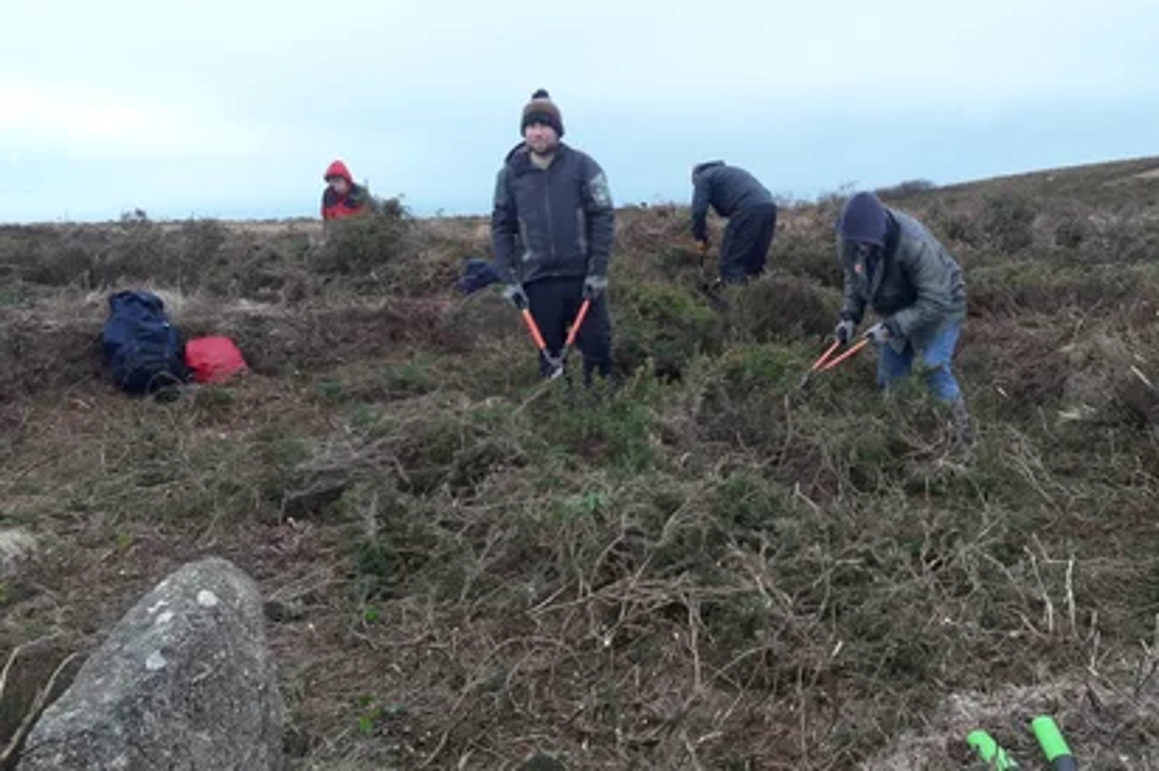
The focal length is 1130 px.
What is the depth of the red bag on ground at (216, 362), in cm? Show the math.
Opposite edges: (184, 360), (245, 360)
Physical span ≈ 37.9 cm
Span in pixels = 245 − 184 = 61 px
Distance = focal length × physical span ÷ span in pixels = 1130 × 37.9 ÷ 61 = 702.1 cm
